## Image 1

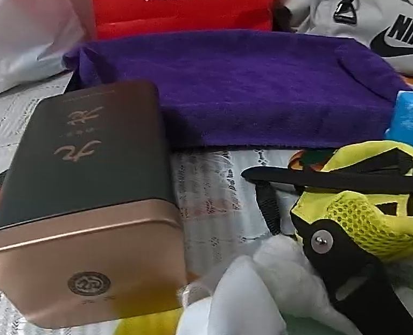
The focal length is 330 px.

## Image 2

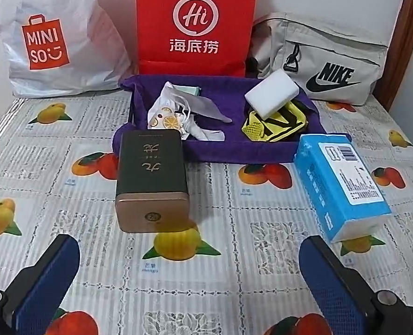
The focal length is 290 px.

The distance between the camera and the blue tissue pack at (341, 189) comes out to 33.8 centimeters.
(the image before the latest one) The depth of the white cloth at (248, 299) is 11.2 centimeters.
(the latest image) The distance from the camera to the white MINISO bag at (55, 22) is 38.2 centimeters.
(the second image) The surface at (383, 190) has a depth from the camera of 42.9 centimeters.
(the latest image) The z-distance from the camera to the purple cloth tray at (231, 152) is 41.6 centimeters.
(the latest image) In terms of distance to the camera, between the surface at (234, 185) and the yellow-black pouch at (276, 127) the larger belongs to the yellow-black pouch at (276, 127).
